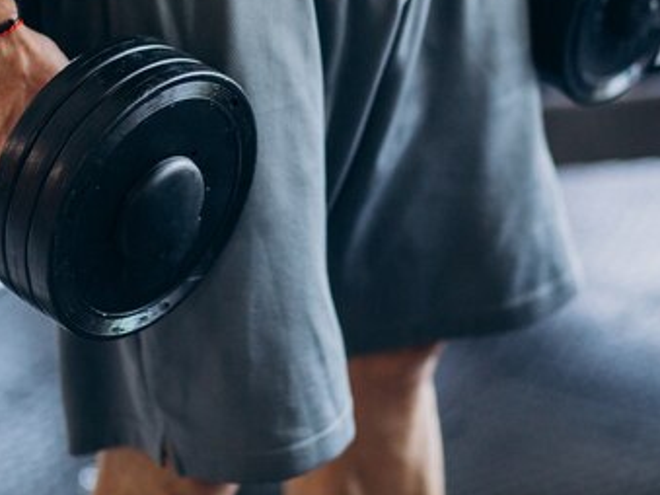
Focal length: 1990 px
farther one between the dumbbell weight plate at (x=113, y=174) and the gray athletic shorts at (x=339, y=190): the gray athletic shorts
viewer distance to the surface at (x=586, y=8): 158cm
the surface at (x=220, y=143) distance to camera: 137cm
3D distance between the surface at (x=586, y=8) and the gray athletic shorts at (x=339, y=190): 25cm
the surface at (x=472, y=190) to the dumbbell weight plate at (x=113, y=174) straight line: 36cm
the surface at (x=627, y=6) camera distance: 163cm
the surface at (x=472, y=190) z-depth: 156cm
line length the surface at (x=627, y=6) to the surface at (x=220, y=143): 44cm
